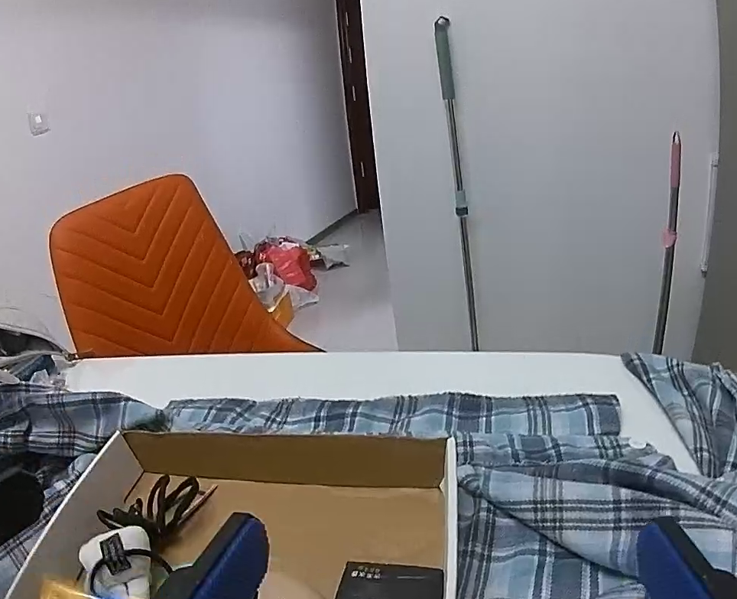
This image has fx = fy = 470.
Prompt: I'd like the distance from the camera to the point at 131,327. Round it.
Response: 85 centimetres.

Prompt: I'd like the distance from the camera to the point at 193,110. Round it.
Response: 229 centimetres.

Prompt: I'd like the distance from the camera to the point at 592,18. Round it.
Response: 96 centimetres.

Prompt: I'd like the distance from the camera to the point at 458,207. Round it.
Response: 128 centimetres.

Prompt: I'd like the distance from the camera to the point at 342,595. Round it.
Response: 18 centimetres.

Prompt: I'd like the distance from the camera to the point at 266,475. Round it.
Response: 28 centimetres.

